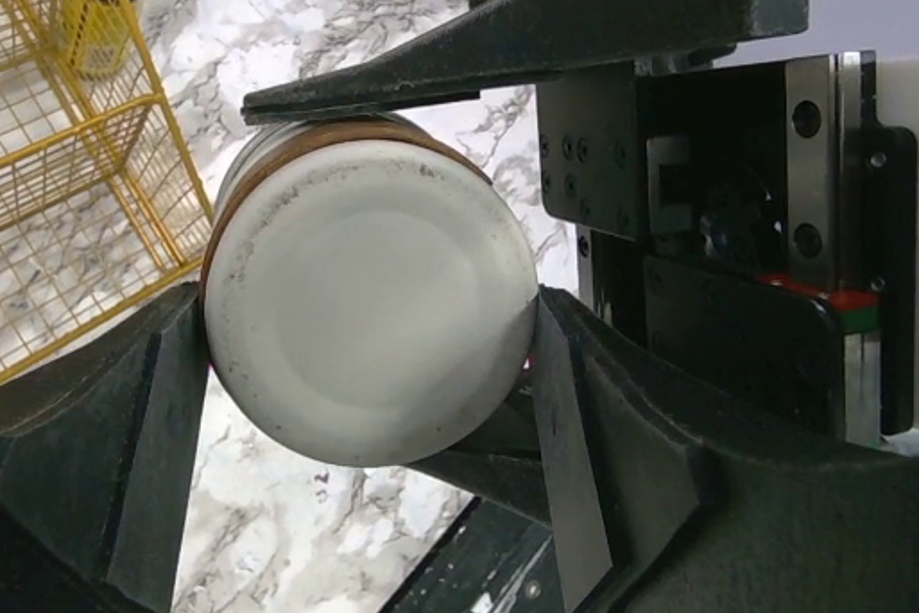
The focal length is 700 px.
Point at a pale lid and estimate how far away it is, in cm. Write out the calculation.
Position in the image: (371, 282)
Edge pixels: (369, 140), (369, 465)
Apparent span = 465 − 140 = 325 px
Physical span ≈ 6.4 cm
Depth = focal length × physical span / apparent span = 700 × 6.4 / 325 = 13.8 cm
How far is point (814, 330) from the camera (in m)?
0.109
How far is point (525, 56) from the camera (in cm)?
12.8
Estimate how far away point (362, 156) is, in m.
0.129
